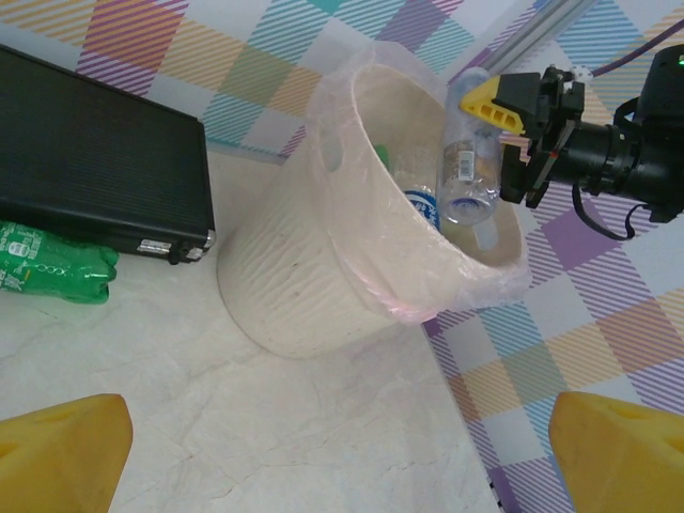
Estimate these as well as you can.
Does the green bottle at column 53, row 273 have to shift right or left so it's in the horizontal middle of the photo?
Right.
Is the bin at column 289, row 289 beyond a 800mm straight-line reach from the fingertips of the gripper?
No.
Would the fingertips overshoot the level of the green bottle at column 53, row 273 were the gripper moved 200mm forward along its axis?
No.
